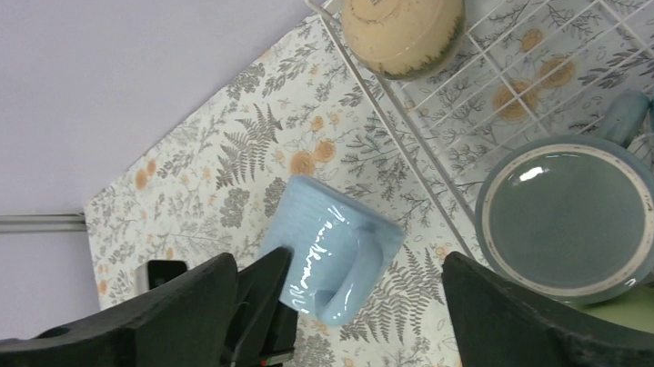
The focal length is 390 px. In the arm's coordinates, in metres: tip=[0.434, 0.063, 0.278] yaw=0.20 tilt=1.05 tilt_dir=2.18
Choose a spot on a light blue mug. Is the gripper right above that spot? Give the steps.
Light blue mug: at (341, 239)
Spot straight below the gripper: (503, 242)
Error right in the picture: about -0.062 m
Error up in the picture: about 0.005 m
Picture right, in the arm's axes = (cos(yaw), sin(yaw)) = (cos(0.20), sin(0.20)) = (0.980, 0.199)
Picture up, in the arm's axes = (-sin(yaw), cos(yaw)) = (-0.199, 0.980)
Move = error right * picture right + error up * picture up = -0.062 * (0.980, 0.199) + 0.005 * (-0.199, 0.980) = (-0.062, -0.007) m
Target = tip + move = (0.434, 0.063) + (-0.062, -0.007) = (0.372, 0.056) m
Length of the move = sqrt((-0.062)^2 + (-0.007)^2) = 0.062 m
Lined up (within 0.02 m)? 0.062 >= 0.02, so no
